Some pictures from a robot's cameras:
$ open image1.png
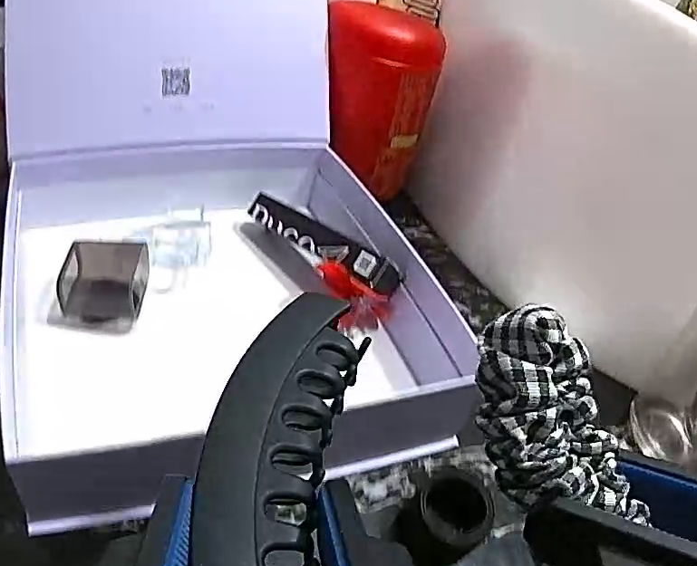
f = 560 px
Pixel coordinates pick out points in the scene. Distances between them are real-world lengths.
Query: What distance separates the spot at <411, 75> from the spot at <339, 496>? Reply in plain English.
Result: Looks like 34.5 cm.
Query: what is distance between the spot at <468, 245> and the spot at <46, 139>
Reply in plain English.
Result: roughly 31.2 cm
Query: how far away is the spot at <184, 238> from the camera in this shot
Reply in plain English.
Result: Approximately 35.5 cm.
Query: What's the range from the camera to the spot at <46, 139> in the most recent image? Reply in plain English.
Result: I'd estimate 31.0 cm.
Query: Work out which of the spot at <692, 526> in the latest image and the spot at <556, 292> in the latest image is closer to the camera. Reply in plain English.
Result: Should be the spot at <692, 526> in the latest image.
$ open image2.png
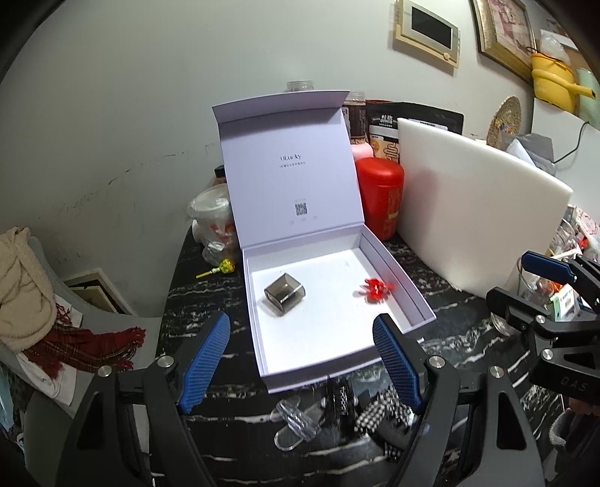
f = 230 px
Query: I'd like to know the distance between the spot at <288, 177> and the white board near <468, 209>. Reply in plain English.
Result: About 29.6 cm apart.
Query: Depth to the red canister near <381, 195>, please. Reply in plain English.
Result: The camera is 38.2 cm from the red canister near <381, 195>.
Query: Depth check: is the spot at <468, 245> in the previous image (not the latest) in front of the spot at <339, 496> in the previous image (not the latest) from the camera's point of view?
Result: No.
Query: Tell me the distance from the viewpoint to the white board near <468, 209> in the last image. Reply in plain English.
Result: The camera is 27.7 cm from the white board near <468, 209> in the last image.
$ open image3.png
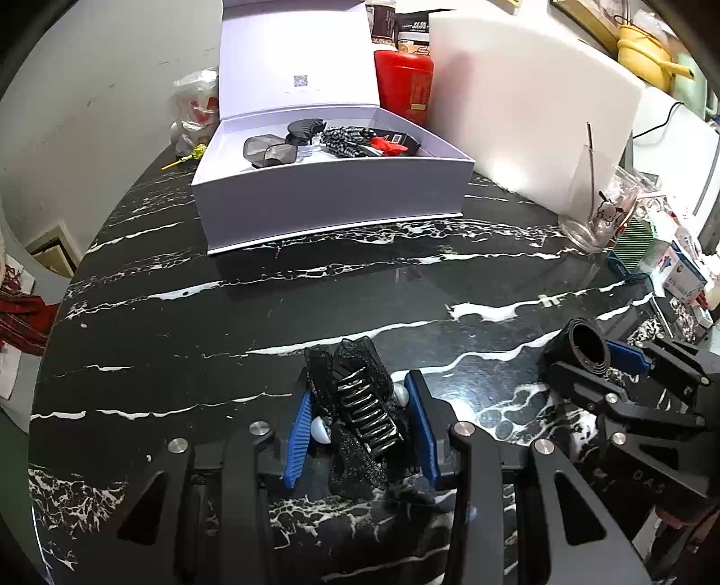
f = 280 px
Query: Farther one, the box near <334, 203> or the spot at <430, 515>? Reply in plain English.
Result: I think the box near <334, 203>.
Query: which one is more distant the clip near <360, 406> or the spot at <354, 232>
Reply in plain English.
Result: The spot at <354, 232> lies farther out.
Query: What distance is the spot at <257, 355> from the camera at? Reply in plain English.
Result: Somewhere near 13.8 cm.
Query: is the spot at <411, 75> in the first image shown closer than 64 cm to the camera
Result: Yes.
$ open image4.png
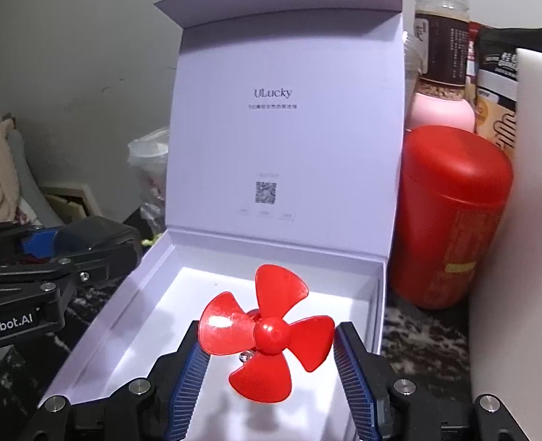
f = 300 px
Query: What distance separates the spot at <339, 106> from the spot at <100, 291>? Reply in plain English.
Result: Roughly 33.4 cm.
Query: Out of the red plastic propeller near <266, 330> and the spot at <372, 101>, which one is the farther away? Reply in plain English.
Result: The spot at <372, 101> is further.
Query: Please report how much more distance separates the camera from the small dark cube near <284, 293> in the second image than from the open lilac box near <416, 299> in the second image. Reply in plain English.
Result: The small dark cube near <284, 293> in the second image sits 4.4 cm further back.
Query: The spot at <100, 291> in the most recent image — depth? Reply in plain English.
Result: The camera is 32.1 cm from the spot at <100, 291> in the most recent image.
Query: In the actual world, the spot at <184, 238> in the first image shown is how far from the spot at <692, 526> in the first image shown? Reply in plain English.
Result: I'd say 32.4 cm.
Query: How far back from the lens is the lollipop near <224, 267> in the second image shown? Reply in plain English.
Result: It's about 40.6 cm away.
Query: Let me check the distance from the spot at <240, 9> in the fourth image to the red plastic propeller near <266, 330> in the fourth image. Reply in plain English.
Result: They're about 28.2 cm apart.
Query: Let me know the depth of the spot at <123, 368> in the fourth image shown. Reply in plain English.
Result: I'd say 23.3 cm.
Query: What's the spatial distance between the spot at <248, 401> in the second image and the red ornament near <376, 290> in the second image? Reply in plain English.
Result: Just about 24.2 cm.
